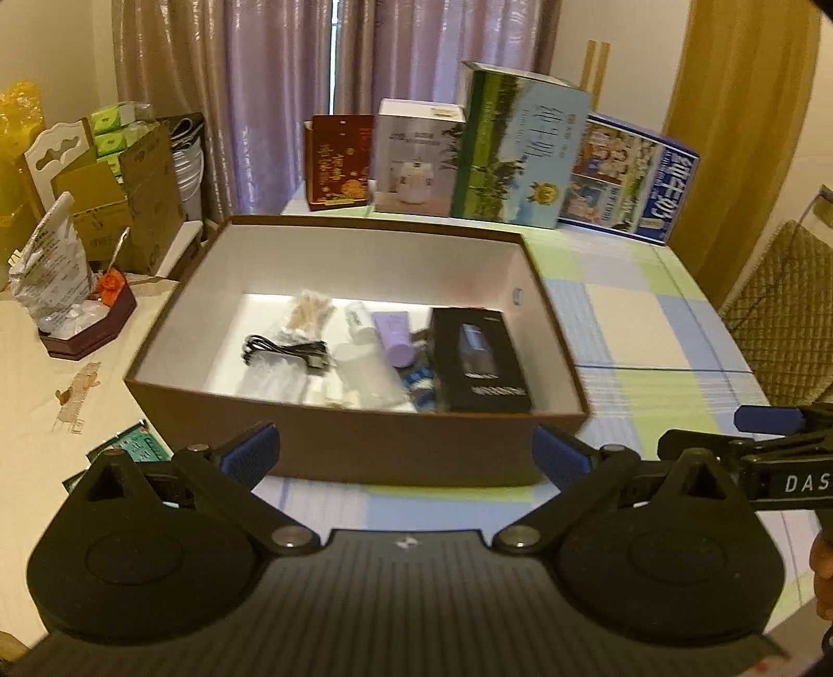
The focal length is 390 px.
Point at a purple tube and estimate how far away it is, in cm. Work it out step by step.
Pixel: (396, 338)
Endpoints: (380, 341), (411, 334)
Apparent size = sqrt((411 - 380)**2 + (341 - 334)**2) = 32 px
Physical size ~ 3.3 cm
Depth = focal length * physical size / apparent size = 390 * 3.3 / 32 = 40.2 cm
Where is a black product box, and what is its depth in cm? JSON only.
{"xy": [479, 359], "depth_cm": 34.5}
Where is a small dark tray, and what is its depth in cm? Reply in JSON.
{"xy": [89, 333], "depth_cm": 68.7}
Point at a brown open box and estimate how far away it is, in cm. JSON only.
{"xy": [360, 448], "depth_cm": 26.8}
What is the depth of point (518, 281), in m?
0.422
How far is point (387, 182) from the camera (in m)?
0.616
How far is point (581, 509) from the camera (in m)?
0.066
